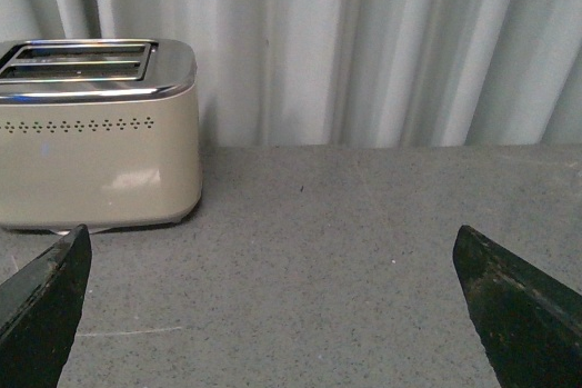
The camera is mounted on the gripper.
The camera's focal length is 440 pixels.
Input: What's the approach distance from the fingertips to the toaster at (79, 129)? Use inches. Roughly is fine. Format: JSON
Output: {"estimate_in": 12}
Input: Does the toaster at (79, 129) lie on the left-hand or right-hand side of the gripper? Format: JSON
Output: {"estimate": "left"}
